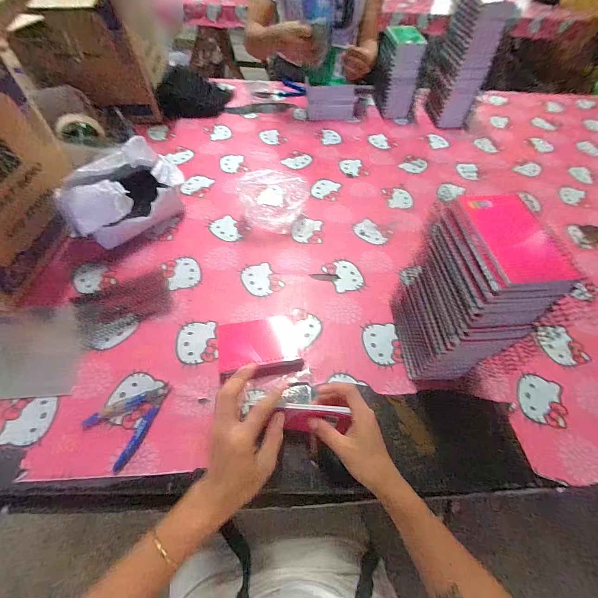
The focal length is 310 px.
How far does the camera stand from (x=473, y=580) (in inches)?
13.47

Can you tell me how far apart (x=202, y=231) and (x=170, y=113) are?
1.650 ft

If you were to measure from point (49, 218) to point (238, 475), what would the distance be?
590 millimetres

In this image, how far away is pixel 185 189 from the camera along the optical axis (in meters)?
0.745

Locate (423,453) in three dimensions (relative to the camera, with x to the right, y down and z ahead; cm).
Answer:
(17.8, 22.1, 43.6)

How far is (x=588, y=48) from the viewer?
1831mm

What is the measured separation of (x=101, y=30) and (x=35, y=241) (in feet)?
1.853

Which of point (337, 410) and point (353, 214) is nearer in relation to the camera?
point (337, 410)

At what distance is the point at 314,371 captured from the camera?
1.638ft

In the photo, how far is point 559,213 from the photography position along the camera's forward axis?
766mm

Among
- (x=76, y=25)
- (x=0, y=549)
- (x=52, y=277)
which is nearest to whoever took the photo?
(x=52, y=277)

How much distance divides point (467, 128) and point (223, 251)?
86.7 cm

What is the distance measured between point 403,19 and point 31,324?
2423mm

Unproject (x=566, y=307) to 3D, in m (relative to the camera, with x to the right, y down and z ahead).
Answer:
(0.279, 0.008, 0.319)

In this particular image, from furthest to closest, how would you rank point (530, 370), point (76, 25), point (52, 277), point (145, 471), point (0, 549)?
point (0, 549), point (76, 25), point (52, 277), point (530, 370), point (145, 471)

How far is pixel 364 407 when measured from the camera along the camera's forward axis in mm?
390

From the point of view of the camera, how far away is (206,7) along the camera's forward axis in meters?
1.564

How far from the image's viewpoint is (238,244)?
643 millimetres

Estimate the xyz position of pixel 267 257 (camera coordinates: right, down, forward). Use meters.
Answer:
(-0.065, -0.085, 0.628)

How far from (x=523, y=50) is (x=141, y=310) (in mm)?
2828

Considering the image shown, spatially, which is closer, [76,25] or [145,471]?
[145,471]

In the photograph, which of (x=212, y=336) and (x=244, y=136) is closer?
(x=212, y=336)

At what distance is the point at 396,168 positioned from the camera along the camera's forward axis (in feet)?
2.758
